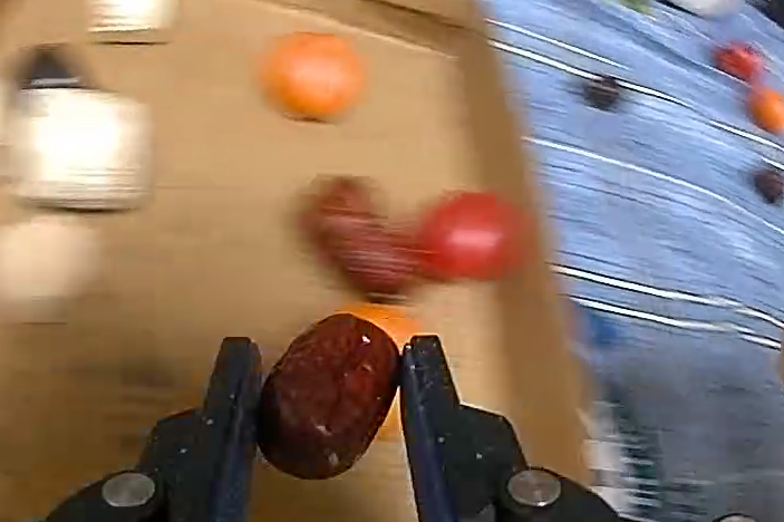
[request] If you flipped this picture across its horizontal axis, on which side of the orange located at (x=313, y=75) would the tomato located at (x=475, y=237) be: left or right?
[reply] Right.
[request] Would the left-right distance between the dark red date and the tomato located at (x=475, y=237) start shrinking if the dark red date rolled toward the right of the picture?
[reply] Yes.
